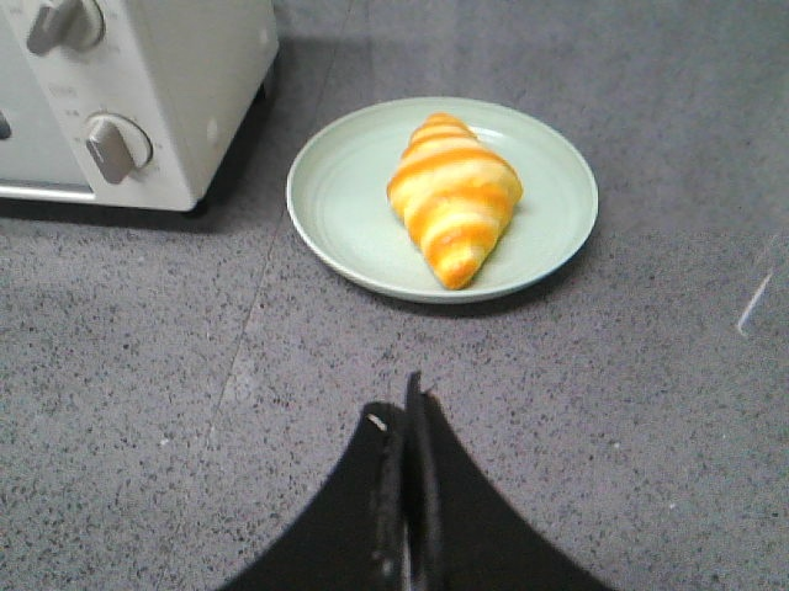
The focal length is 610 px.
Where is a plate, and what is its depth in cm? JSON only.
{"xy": [340, 212], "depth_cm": 40.3}
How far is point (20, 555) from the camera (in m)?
0.265
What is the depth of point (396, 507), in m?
0.086
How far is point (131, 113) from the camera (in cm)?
32.1
